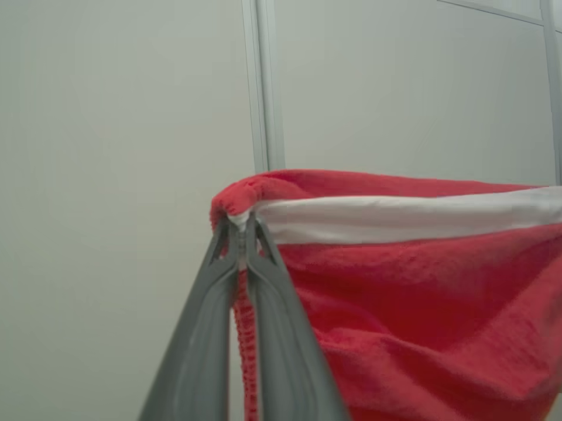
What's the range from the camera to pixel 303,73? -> approx. 64.2cm
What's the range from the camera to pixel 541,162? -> approx. 94.8cm
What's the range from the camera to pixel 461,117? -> approx. 82.0cm
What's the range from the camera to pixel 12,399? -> approx. 40.1cm
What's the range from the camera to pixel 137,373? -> approx. 48.2cm
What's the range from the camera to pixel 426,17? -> approx. 76.3cm
